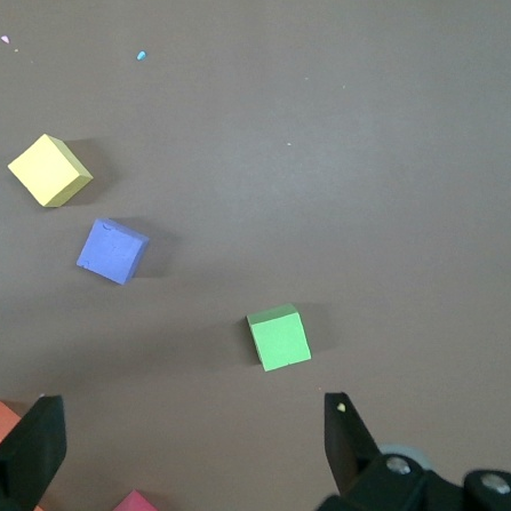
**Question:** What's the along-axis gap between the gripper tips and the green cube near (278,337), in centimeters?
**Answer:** 35.5 cm

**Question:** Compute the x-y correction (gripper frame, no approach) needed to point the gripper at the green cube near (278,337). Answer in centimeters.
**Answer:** Right 7.9 cm, then down 10.1 cm

